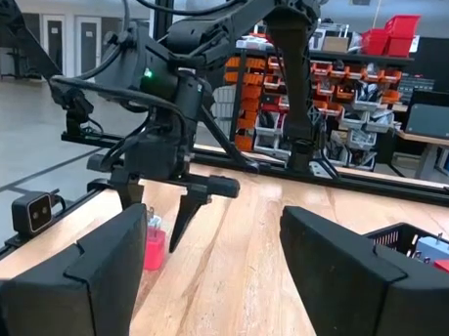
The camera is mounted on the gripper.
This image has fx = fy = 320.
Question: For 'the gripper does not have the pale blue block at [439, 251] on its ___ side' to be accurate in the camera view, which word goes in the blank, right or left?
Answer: left

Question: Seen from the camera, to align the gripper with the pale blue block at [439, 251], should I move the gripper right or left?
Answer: right

